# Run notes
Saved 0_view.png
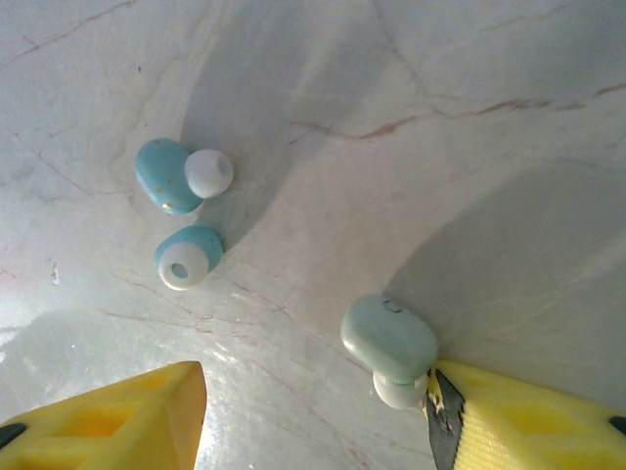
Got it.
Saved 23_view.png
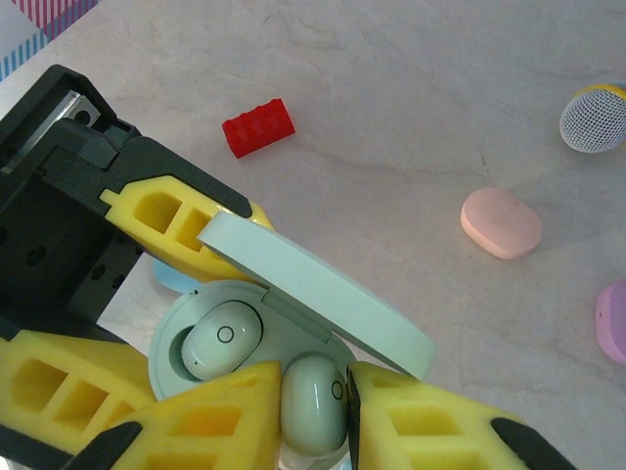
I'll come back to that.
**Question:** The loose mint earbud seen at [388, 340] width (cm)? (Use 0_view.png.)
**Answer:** 1.7

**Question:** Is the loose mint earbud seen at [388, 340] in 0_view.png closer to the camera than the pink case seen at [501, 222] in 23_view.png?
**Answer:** Yes

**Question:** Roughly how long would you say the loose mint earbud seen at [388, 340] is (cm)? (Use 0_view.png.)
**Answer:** 2.6

